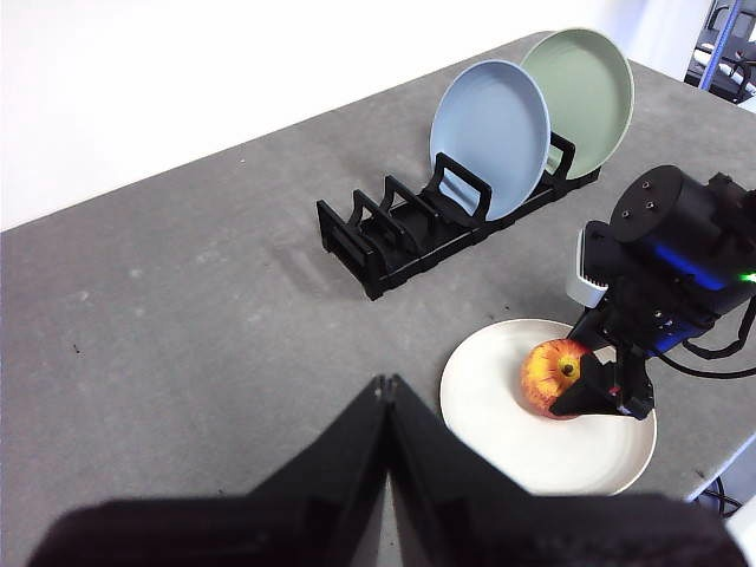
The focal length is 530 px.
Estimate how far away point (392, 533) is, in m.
0.461
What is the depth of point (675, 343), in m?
0.418
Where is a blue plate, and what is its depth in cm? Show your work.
Location: (490, 124)
Endpoints: (463, 166), (539, 90)
Size in the image = √((539 − 463)² + (166 − 90)²) = 107 px
Physical size ≈ 13.8 cm
Depth = focal length × physical size / size in the image = 530 × 13.8 / 107 = 68.4 cm
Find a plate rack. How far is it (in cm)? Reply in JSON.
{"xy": [408, 230], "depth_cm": 65.2}
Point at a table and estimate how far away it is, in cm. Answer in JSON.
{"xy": [178, 320], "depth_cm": 63.2}
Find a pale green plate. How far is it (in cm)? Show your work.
Location: (585, 83)
Endpoints: (560, 31), (612, 154)
Size in the image = √((612 − 560)² + (154 − 31)²) = 134 px
Physical size ≈ 18.3 cm
Depth = focal length × physical size / size in the image = 530 × 18.3 / 134 = 72.4 cm
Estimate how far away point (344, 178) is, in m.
0.807
